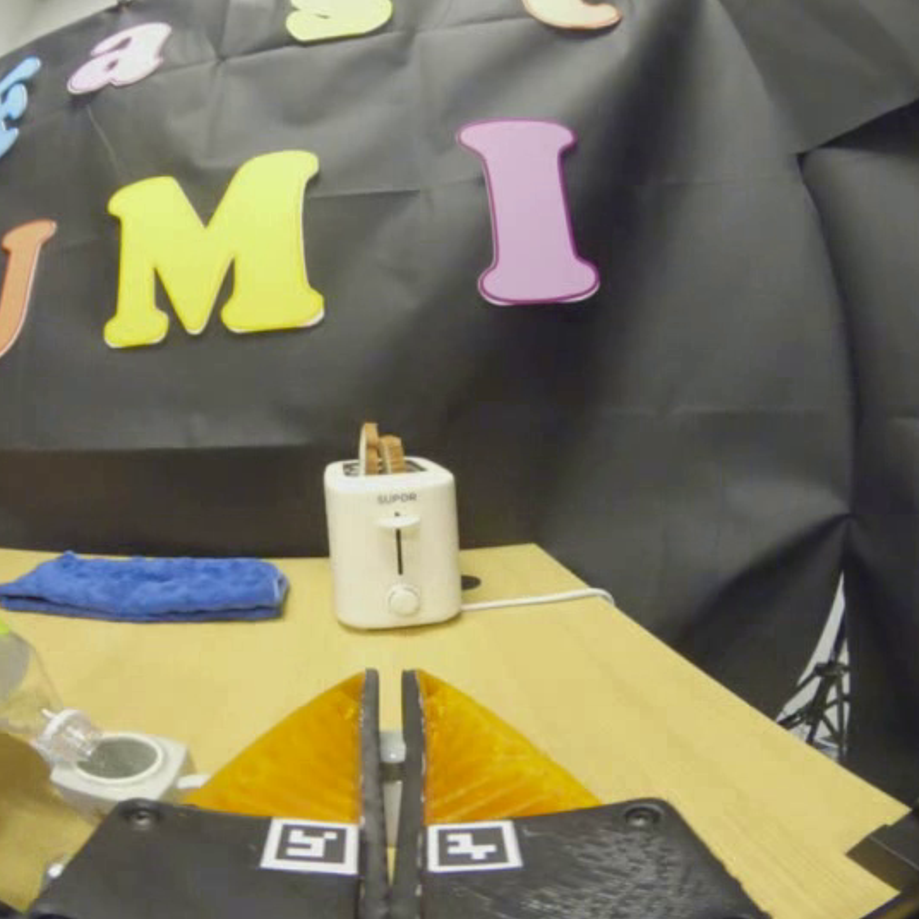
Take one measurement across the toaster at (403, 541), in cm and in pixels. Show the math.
Real size ≈ 12.3 cm
Edges: (330, 547), (458, 537)
Size in pixels = √((458 - 330)² + (547 - 537)²) = 128 px
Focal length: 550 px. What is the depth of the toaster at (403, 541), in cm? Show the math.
Distance from the camera = focal length × real size / size in pixels = 550 × 12.3 / 128 = 52.9 cm
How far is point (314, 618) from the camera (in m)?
0.547
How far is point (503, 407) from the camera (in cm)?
73.1
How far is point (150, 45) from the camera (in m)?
0.800
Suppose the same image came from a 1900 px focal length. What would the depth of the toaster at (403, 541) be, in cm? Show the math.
Distance from the camera = focal length × real size / size in pixels = 1900 × 12.3 / 128 = 182.6 cm
